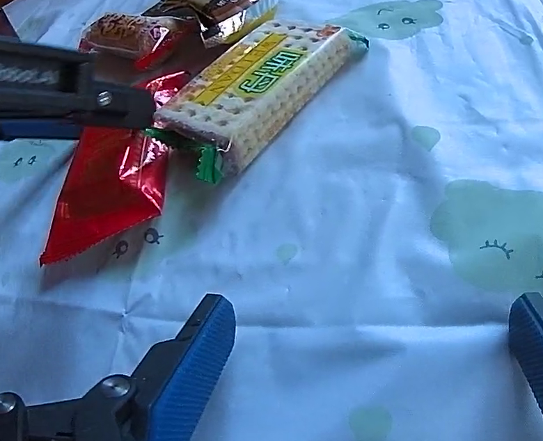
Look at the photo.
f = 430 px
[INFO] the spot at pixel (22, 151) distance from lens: 0.242 m
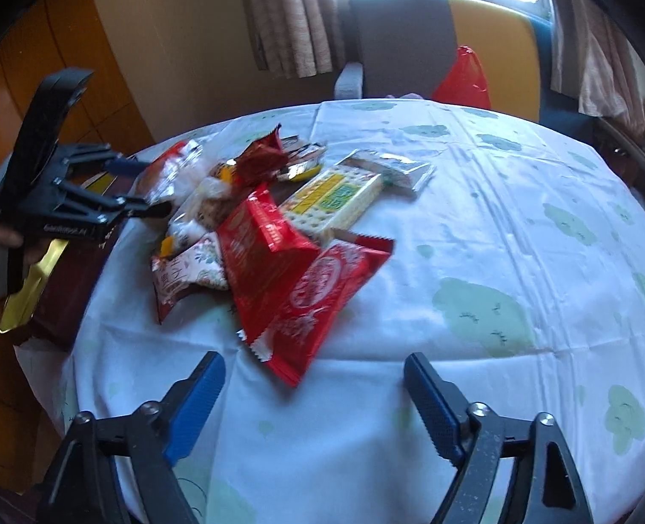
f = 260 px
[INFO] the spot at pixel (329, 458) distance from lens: 0.093 m
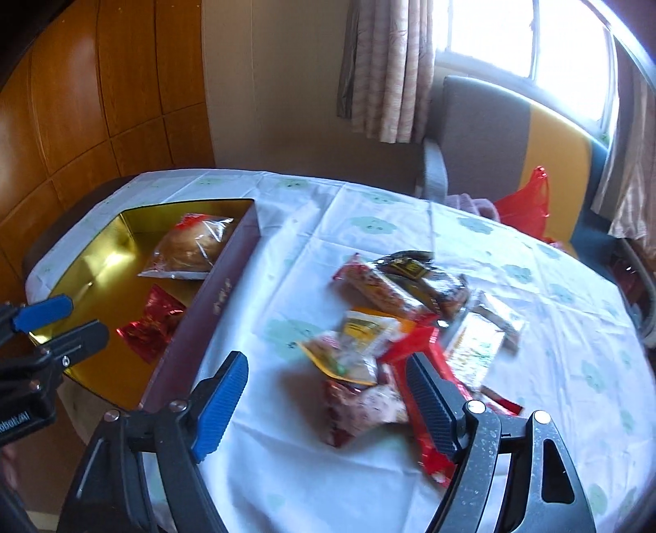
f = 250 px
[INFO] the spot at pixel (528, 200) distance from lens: 0.508 m
